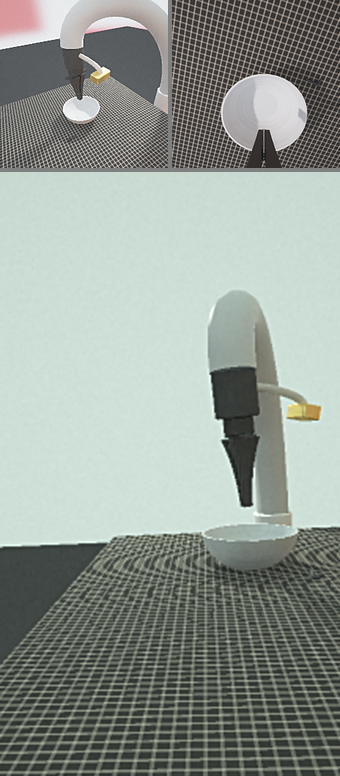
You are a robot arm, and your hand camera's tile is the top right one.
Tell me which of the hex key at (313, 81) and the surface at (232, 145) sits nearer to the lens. For the hex key at (313, 81) versus the surface at (232, 145), closer to the camera is the hex key at (313, 81).
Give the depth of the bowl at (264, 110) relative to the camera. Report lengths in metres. The bowl at (264, 110) appears at a camera distance of 0.241 metres.
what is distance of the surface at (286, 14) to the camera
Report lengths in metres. The surface at (286, 14) appears at a camera distance of 0.198 metres.
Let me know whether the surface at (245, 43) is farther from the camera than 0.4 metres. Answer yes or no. no
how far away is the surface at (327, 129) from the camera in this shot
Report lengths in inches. Relative to the camera, the surface at (327, 129) sits at a depth of 9.6 inches.
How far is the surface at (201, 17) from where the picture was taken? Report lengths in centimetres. The surface at (201, 17) appears at a camera distance of 21.3 centimetres.
